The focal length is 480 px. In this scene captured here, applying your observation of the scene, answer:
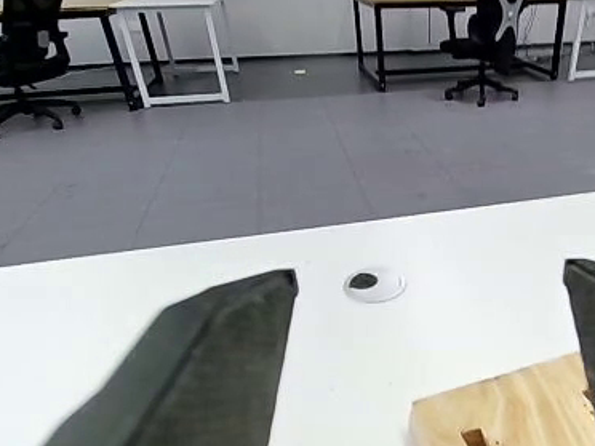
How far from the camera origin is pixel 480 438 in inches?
10.12

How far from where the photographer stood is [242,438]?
0.077m

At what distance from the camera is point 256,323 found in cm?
8.4

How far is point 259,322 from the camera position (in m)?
0.086

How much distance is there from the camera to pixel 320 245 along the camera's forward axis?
21.07 inches

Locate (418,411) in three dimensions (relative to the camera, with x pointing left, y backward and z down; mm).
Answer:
(-73, -283, 117)

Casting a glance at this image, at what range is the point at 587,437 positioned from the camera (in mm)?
234

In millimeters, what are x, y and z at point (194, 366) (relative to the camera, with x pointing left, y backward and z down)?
(13, -66, 19)

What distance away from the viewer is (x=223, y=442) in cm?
7.1

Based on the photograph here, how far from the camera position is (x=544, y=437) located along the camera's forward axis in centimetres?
24.2

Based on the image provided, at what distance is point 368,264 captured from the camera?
1.614 ft

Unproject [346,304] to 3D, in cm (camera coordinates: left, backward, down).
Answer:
(-4.4, -43.7, 7.4)

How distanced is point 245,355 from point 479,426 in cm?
23.5
